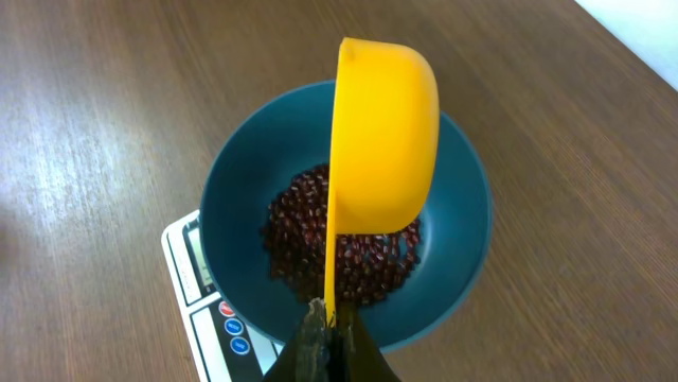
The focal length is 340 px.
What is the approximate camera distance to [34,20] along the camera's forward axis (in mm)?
448

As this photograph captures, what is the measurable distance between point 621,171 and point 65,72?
0.598 metres

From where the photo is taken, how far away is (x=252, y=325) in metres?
0.178

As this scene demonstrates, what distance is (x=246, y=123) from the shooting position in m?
0.225

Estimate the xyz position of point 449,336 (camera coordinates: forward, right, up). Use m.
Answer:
(0.262, 0.087, -0.112)

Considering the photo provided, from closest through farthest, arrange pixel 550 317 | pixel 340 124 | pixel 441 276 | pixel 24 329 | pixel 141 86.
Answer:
pixel 340 124
pixel 441 276
pixel 550 317
pixel 24 329
pixel 141 86

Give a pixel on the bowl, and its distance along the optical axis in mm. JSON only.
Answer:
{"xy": [234, 191], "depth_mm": 241}

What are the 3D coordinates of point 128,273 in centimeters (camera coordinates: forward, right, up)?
(30.3, -18.4, -7.3)

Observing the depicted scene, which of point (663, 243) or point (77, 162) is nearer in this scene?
point (663, 243)

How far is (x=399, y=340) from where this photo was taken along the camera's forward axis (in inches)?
6.78

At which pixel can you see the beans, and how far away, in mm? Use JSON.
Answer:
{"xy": [307, 229], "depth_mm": 255}

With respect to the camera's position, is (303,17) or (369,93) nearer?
(369,93)

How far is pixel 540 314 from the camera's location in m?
0.263

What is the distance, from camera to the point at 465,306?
0.269 meters

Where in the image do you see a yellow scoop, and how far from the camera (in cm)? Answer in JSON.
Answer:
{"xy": [382, 138], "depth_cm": 10.0}

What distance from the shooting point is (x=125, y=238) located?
316 mm

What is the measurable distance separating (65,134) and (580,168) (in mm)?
519

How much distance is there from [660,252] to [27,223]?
0.565 meters

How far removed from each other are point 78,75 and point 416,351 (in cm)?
47.0

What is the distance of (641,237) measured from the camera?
279 mm
